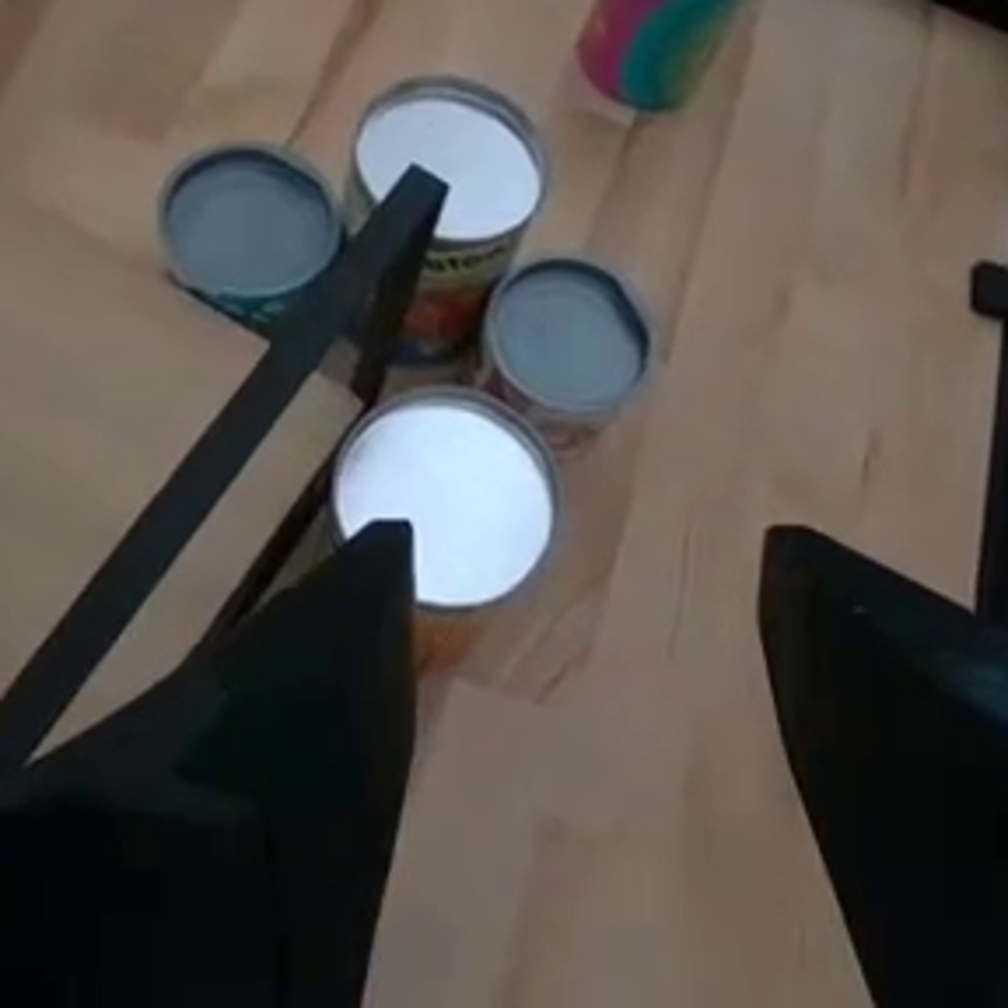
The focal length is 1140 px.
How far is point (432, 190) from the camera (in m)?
0.275
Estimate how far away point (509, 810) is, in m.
0.393
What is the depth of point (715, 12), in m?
0.488
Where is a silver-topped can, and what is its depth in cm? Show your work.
Position in the image: (250, 208)
Edges: (190, 289), (301, 158)
Apparent size = √((301 − 190)² + (289 − 158)²) = 172 px
Physical size ≈ 6.5 cm
Depth = focal length × physical size / apparent size = 1140 × 6.5 / 172 = 43.1 cm
